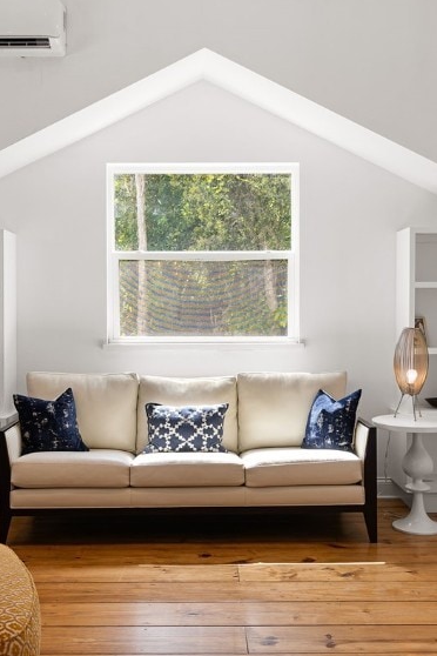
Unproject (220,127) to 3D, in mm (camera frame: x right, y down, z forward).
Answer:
(12, -1396, 5051)

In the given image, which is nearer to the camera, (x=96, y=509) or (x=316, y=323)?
(x=96, y=509)

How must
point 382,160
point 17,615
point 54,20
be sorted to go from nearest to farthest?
point 17,615 < point 54,20 < point 382,160

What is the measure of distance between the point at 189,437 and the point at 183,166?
6.46 feet

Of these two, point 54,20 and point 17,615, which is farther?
point 54,20

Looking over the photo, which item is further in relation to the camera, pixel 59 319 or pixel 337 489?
pixel 59 319

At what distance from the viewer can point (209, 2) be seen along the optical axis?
13.6ft

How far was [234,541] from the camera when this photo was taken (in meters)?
4.14

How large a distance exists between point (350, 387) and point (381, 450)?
50 centimetres

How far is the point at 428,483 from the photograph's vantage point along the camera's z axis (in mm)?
4734

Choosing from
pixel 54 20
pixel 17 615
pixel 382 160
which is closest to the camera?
pixel 17 615

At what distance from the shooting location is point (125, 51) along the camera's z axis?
4.15 meters

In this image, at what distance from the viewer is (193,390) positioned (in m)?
4.67

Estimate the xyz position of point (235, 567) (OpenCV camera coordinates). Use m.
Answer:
(0.09, 1.22, 3.71)

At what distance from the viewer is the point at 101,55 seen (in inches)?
163

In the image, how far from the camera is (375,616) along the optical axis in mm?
3098

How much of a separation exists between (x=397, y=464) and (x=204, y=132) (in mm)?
2671

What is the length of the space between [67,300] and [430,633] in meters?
3.18

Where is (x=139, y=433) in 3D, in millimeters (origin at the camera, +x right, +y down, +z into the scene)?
(-512, 678, 4669)

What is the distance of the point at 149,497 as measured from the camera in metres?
4.07

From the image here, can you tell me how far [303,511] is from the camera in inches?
161

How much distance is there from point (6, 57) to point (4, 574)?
118 inches

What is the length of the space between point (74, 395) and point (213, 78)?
2286mm
